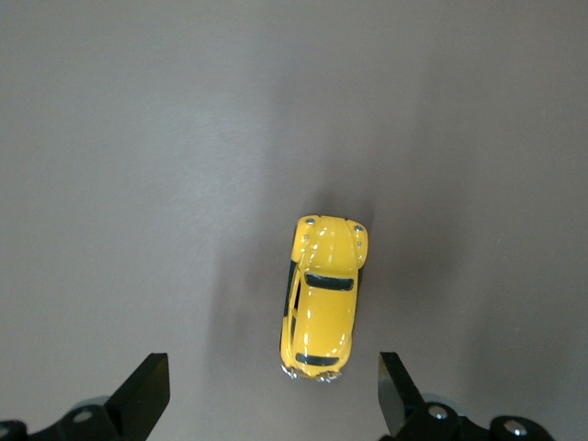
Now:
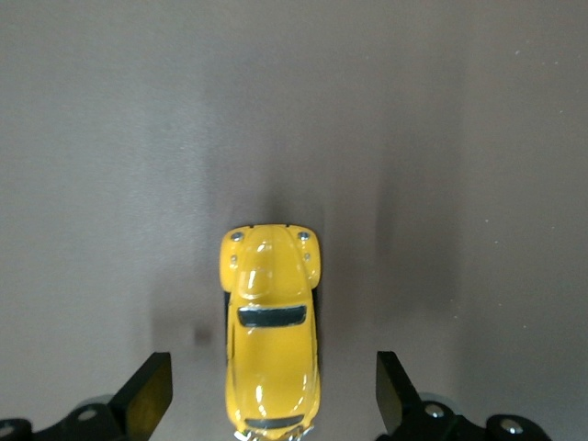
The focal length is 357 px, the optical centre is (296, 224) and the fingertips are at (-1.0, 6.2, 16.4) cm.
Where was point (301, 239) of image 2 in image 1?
[356, 230]
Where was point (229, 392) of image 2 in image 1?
[285, 334]
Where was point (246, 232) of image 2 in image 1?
[316, 219]
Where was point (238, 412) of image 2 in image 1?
[288, 351]
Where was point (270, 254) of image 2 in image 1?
[333, 238]
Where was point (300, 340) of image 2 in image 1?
[346, 303]
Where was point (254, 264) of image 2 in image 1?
[320, 243]
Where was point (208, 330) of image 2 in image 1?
[273, 288]
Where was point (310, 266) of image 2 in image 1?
[359, 252]
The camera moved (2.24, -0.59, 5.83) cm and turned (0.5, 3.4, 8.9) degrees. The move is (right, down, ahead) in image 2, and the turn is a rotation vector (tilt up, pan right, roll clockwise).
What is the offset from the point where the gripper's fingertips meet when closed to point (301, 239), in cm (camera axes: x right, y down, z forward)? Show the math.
Match in image 1: (356, 230)
Lens distortion: small
With the camera's turn undone = (356, 230) rotated by (-0.5, -3.4, -8.9) degrees = (335, 225)
Parallax in x = 335 - 301 = 34 px
Pixels from centre = 335 - 296 = 39 px
Depth = (focal length × move right - pixels from centre × move ahead) / parallax = (357 × 2.24 - 39 × 5.83) / 34 = (799.68 - 227.37) / 34 = 572.31 / 34 = 16.8 cm
Right of the camera = (x - centre x) × depth / focal length = (301 - 296) × 16.8 / 357 = 0.2 cm
Down from the camera = (y - centre y) × depth / focal length = (239 - 224) × 16.8 / 357 = 0.7 cm
From the fingertips = (right, down, depth) - fingertips = (0.2, 0.7, 16.8) - (-1.0, 6.2, 16.4) = (1.2, -5.5, 0.4) cm
If I closed now, would that point be between the fingertips? no
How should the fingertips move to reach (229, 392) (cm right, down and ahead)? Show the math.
Match in image 1: (285, 334)
Lens distortion: small
With the camera's turn undone = (285, 334) rotated by (-0.5, -3.4, -8.9) degrees = (281, 340)
Parallax in x = 281 - 229 = 52 px
Pixels from centre = 281 - 296 = -15 px
Depth = (focal length × move right - pixels from centre × move ahead) / parallax = (357 × 2.24 - (-15) × 5.83) / 52 = (799.68 - (-87.45)) / 52 = 887.13 / 52 = 17.1 cm
Right of the camera = (x - centre x) × depth / focal length = (229 - 296) × 17.1 / 357 = -3.2 cm
Down from the camera = (y - centre y) × depth / focal length = (392 - 224) × 17.1 / 357 = 8.0 cm
From the fingertips = (right, down, depth) - fingertips = (-3.2, 8.0, 17.1) - (-1.0, 6.2, 16.4) = (-2.2, 1.8, 0.7) cm
If I closed now, would that point be between the fingertips? no
